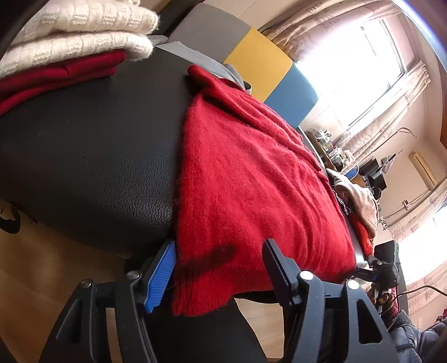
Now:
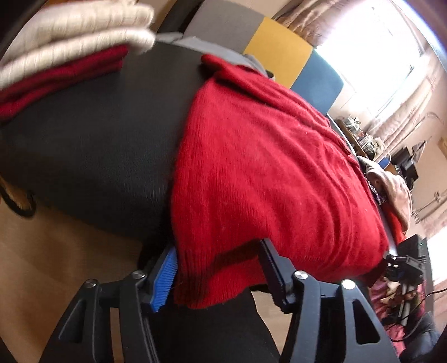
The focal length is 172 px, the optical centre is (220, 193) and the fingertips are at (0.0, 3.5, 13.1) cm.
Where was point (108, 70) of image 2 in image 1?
[102, 75]
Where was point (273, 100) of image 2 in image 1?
[255, 120]
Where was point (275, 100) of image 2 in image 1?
[257, 120]
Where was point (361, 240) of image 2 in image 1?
[330, 250]
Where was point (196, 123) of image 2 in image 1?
[194, 147]
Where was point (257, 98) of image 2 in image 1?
[241, 118]
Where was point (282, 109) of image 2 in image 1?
[262, 129]
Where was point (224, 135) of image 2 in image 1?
[217, 159]
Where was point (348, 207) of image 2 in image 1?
[319, 222]
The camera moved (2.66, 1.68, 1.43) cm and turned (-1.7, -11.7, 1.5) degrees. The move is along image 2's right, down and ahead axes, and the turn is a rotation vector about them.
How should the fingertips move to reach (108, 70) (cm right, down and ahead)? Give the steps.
Same point in image 1: (102, 75)
Lens distortion: significant, but it mostly cancels in the depth
Corrected for the turn = (102, 75) rotated by (1.7, 11.7, -1.5) degrees = (144, 83)
Parallax in x = 144 - 108 = 36 px
Pixels from centre = 144 - 220 = -76 px
Depth = (focal length × move right - pixels from centre × move ahead) / parallax = (172 × 2.66 - (-76) × 1.43) / 36 = (457.52 - (-108.68)) / 36 = 566.2 / 36 = 15.7 cm
Right of the camera ≈ -15.9 cm
Down from the camera ≈ -17.6 cm
From the fingertips = (right, down, depth) - fingertips = (-15.9, -17.6, 15.7) - (0.0, 3.5, 13.1) = (-15.9, -21.1, 2.6) cm
Between the fingers? no
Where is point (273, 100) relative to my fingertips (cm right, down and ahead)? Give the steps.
Same point in image 1: (255, 120)
Lens distortion: too large to triangulate
Estimated depth ≈ 24.8 cm
Right of the camera ≈ 9.0 cm
Down from the camera ≈ -15.6 cm
From the fingertips = (right, down, depth) - fingertips = (9.0, -15.6, 24.8) - (0.0, 3.5, 13.1) = (9.0, -19.1, 11.7) cm
Between the fingers? no
